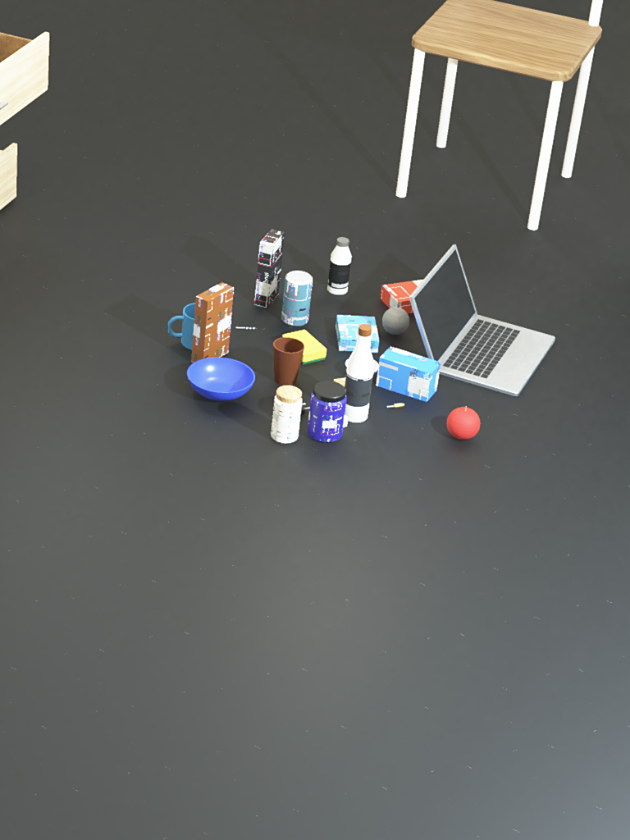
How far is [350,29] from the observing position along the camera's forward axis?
6590 mm

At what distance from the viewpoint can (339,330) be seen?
4832 millimetres

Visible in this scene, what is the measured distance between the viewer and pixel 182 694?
3693mm

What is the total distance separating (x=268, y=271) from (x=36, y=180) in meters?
0.878

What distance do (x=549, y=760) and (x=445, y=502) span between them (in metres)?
0.814

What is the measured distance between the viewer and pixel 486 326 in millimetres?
4955

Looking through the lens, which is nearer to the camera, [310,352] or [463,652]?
[463,652]

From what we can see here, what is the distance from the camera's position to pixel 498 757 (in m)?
3.630

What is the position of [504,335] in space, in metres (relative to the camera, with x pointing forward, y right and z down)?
(4.925, 0.463, -0.206)

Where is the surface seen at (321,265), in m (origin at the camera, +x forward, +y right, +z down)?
(5.173, 0.018, -0.398)

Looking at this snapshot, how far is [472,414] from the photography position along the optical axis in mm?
4499

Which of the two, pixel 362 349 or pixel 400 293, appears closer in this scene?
pixel 362 349

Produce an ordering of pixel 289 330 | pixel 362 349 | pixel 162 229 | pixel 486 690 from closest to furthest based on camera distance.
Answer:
1. pixel 486 690
2. pixel 362 349
3. pixel 289 330
4. pixel 162 229

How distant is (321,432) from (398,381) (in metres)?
0.304

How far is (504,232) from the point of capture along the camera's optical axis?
5.436 m

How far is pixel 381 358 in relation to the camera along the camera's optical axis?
464.8cm

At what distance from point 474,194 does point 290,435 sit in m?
1.452
